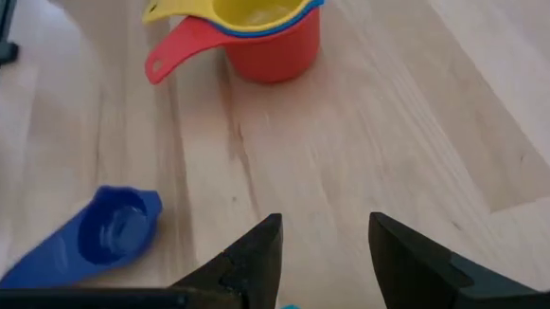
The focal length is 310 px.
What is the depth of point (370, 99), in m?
0.233
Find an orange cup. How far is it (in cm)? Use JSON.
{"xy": [271, 58], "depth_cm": 22.2}
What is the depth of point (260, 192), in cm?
21.3
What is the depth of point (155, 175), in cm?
23.1
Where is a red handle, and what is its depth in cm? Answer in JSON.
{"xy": [195, 36], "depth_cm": 21.1}
